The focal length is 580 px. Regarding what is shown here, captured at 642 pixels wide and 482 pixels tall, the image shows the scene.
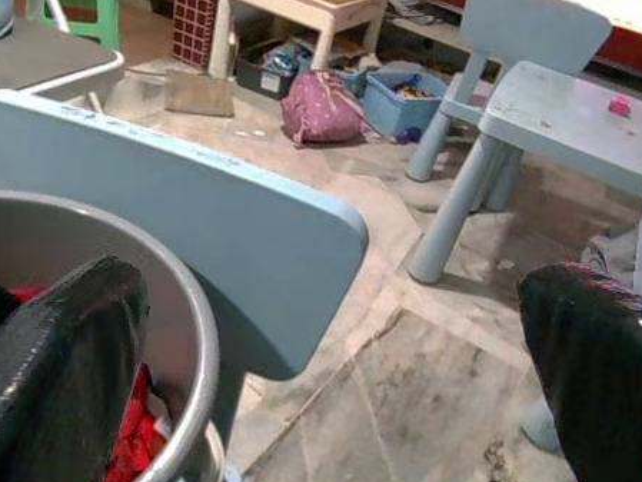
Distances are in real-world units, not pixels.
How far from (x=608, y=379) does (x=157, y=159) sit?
428mm

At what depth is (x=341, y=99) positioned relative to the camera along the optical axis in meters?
1.851

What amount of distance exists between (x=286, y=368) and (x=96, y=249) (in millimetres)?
195

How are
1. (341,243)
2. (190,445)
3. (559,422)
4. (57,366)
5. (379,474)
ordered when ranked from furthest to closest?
1. (379,474)
2. (341,243)
3. (190,445)
4. (559,422)
5. (57,366)

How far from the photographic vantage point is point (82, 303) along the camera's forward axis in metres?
0.075

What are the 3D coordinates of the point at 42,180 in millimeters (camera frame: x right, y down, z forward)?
(-248, -53, 499)

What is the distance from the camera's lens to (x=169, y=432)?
44.8 centimetres

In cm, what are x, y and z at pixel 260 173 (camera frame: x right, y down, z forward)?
(-4.9, -5.4, 46.4)

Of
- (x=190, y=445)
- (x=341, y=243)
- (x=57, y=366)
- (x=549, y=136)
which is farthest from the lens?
(x=549, y=136)

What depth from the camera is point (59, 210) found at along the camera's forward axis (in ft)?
1.518

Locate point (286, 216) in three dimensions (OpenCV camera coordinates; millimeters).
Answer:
(-27, -19, 455)

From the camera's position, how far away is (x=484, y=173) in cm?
127.8

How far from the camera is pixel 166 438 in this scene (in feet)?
1.457

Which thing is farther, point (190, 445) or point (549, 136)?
point (549, 136)

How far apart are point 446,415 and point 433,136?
933mm

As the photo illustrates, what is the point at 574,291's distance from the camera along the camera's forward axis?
0.090 meters

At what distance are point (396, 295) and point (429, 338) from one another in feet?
0.451

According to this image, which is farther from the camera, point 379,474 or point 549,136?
point 549,136

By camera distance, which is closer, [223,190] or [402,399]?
[223,190]

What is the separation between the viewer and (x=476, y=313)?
1393 mm

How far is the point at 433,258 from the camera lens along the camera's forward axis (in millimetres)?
1397

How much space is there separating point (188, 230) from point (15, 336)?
42.5 cm

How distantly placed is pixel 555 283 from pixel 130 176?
43.3 centimetres
